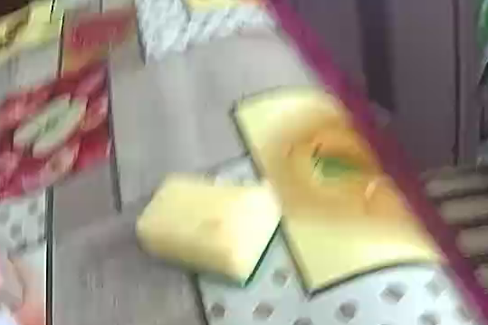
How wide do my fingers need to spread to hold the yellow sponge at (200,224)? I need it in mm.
45 millimeters
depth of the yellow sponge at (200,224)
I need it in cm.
26.6 centimeters
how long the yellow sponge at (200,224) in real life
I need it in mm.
65 millimeters
